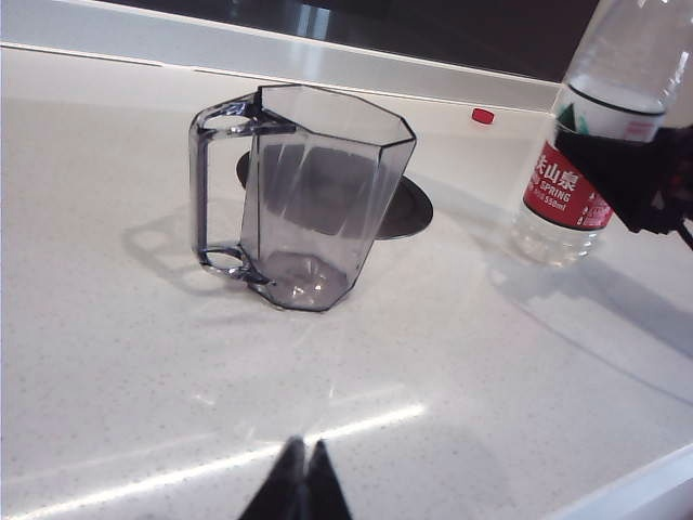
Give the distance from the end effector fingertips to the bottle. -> approximately 34.2 cm
